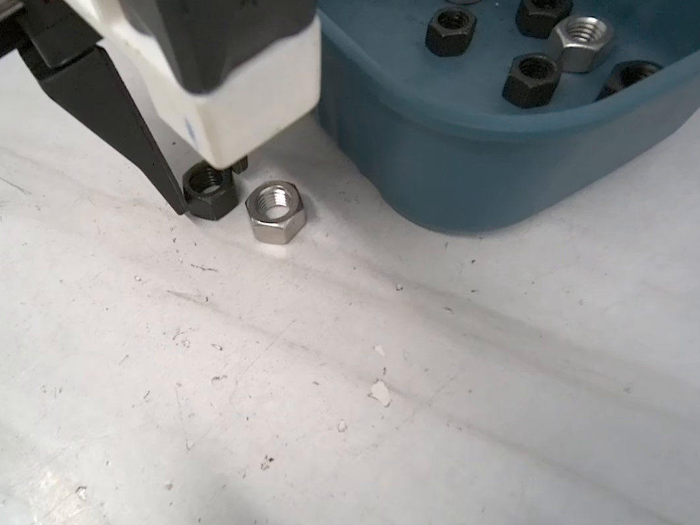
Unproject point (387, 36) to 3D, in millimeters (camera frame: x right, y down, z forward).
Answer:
(17, -116, 271)

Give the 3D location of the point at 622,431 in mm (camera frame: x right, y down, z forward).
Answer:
(87, 53, 164)

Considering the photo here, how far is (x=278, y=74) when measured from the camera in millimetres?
102

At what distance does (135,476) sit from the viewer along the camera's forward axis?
14.5 centimetres

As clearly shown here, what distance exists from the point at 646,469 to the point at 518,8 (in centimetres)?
21.2

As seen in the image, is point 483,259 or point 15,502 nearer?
point 15,502

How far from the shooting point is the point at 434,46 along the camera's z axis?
258 mm

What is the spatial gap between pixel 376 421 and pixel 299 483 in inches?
1.36

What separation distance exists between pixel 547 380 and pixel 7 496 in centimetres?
20.2

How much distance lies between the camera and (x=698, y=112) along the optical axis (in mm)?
240

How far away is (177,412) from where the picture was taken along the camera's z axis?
0.519 feet

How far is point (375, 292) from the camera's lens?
18.8cm

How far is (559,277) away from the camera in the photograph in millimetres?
194

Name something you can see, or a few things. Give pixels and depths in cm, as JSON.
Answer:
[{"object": "storage box", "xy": [498, 167], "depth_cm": 15.9}]

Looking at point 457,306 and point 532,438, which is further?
point 457,306

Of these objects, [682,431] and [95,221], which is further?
[95,221]

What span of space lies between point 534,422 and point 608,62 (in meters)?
0.17

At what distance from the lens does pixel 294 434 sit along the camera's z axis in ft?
0.51
